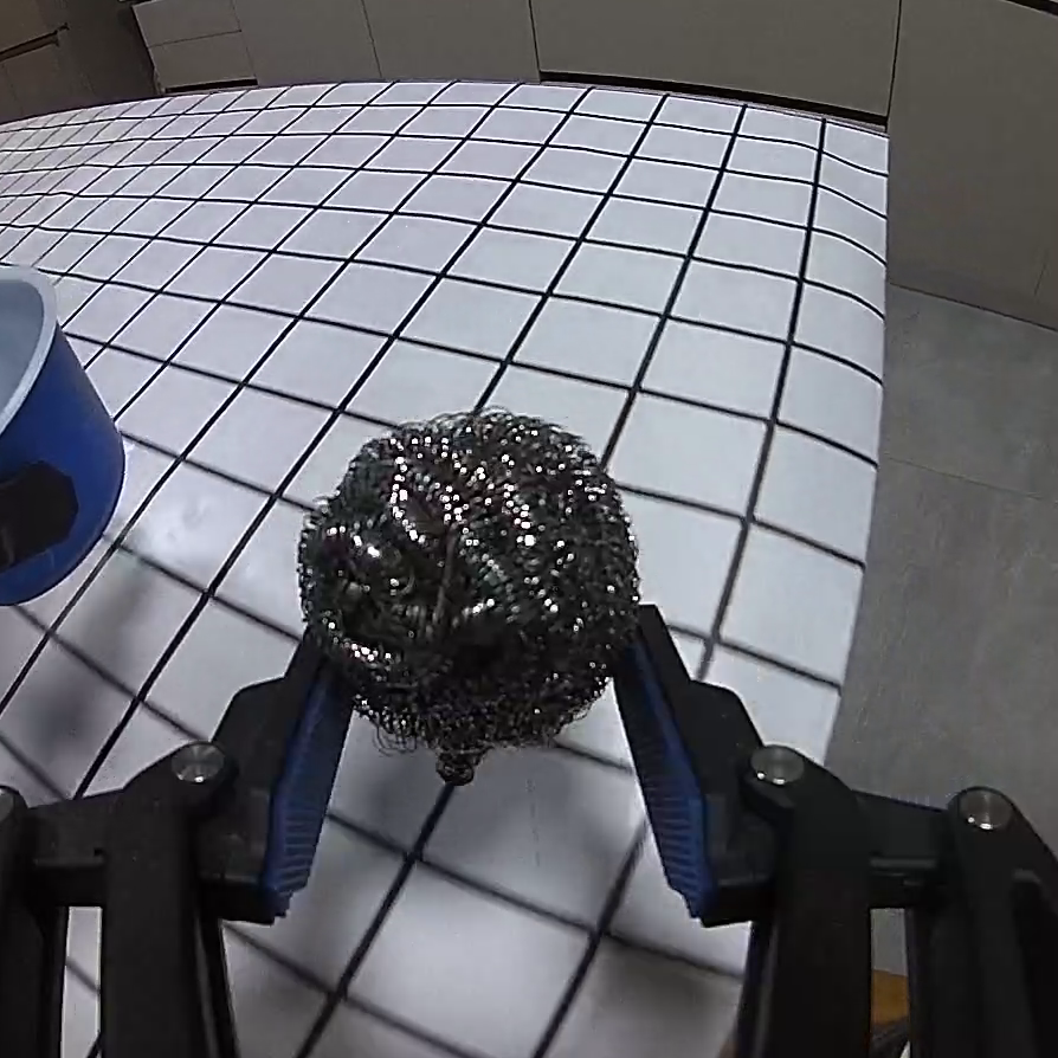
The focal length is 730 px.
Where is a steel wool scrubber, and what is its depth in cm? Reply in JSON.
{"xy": [470, 559], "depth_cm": 8.8}
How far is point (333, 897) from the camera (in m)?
0.142
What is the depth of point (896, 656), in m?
0.975
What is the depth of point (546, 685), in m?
0.091
